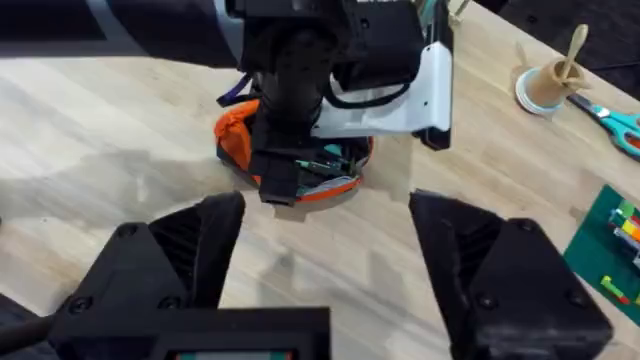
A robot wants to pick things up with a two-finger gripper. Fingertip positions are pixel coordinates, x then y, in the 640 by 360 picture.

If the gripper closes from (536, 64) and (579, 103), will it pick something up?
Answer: Yes

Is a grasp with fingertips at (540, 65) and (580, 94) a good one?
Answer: Yes

